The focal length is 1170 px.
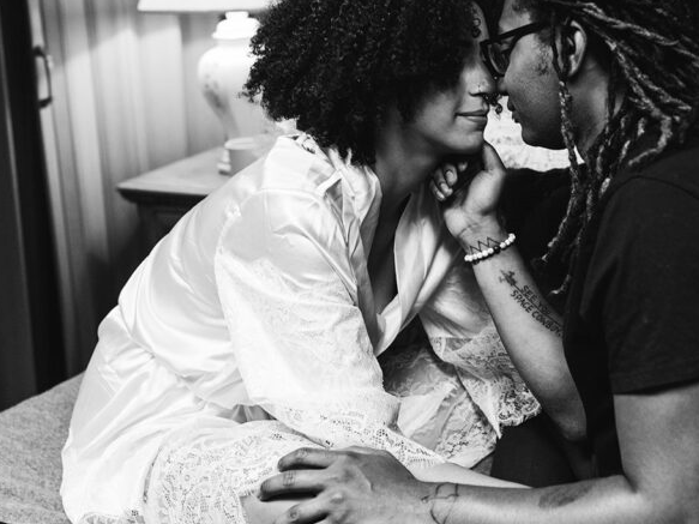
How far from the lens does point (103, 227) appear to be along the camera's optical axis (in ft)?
9.34

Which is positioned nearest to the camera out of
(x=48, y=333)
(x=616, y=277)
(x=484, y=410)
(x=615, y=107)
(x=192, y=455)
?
(x=616, y=277)

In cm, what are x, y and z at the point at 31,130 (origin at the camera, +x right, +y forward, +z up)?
(-69, 263, 29)

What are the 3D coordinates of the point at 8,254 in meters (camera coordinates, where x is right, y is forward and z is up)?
(-0.71, 2.51, 0.02)

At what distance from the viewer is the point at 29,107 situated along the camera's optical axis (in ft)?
8.58

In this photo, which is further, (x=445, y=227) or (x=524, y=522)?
(x=445, y=227)

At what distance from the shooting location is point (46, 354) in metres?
2.79

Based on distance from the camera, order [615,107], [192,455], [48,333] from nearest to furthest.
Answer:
[615,107]
[192,455]
[48,333]

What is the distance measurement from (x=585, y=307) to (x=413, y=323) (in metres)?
0.75

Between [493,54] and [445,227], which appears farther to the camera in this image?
[445,227]

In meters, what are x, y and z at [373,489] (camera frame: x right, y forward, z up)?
(0.02, 1.18, -0.23)

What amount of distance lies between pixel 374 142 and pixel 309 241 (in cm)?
21

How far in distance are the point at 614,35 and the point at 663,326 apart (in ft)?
1.05

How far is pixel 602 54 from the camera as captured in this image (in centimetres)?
114

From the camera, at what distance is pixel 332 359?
1.40 metres

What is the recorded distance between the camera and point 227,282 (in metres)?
1.47

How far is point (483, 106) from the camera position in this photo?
60.8 inches

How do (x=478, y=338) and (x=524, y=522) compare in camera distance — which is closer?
(x=524, y=522)

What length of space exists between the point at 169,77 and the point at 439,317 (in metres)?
1.51

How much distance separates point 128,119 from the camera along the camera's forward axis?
9.42 feet

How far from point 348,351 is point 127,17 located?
1.66m

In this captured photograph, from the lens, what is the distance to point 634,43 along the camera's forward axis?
1.10m

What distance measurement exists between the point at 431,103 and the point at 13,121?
134 centimetres
